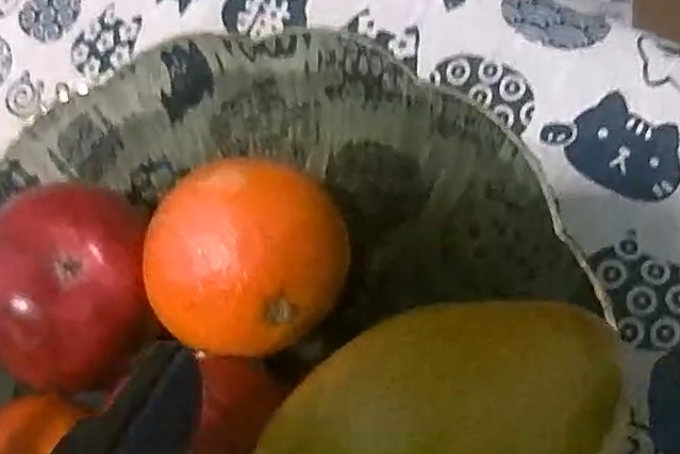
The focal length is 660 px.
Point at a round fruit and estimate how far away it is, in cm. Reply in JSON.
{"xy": [246, 250], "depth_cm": 17.1}
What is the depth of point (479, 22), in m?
0.234
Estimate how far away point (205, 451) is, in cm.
14.3
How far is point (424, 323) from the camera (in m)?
0.123
